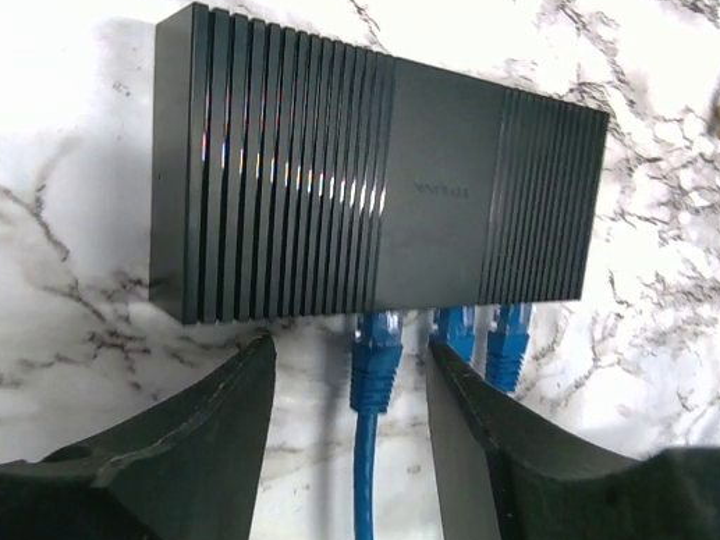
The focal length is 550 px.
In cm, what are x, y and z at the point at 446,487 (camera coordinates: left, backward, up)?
(-1.7, -10.7, -4.4)

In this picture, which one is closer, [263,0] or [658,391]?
[263,0]

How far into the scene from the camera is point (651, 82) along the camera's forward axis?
0.237 meters

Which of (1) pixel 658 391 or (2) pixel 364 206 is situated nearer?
(2) pixel 364 206

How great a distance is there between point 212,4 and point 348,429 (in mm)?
129

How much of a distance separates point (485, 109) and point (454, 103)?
0.011m

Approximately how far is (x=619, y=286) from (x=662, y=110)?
3.23 inches

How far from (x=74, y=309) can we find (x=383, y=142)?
0.275 feet

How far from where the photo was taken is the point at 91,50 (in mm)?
122

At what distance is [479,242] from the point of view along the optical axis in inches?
6.24

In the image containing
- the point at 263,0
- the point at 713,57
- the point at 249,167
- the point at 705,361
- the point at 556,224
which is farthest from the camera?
the point at 705,361

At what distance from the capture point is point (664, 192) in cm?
25.8

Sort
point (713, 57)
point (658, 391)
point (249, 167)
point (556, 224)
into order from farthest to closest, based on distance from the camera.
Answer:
1. point (658, 391)
2. point (713, 57)
3. point (556, 224)
4. point (249, 167)

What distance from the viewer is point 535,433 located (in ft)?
0.271

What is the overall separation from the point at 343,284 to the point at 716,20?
24.5cm

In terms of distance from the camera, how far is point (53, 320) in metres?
0.127

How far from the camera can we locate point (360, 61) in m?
0.129

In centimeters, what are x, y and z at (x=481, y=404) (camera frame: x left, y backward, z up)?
(-2.2, -9.6, -2.4)

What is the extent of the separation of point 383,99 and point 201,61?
44mm

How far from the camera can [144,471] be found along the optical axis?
2.60 inches

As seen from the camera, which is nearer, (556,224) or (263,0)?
(263,0)

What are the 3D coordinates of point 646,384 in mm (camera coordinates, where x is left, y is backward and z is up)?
(-152, -282, -61)

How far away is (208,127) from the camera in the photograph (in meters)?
0.113
